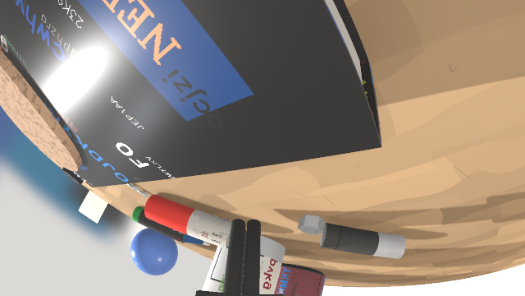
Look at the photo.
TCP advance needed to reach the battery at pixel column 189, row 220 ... 1.5 cm
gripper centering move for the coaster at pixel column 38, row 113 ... 6.9 cm to the left, 9.2 cm up
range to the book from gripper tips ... 11.5 cm
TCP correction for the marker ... 9.8 cm to the left, 8.2 cm down
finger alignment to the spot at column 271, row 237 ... 1.7 cm to the right, 3.9 cm down
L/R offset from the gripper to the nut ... 3.5 cm to the right
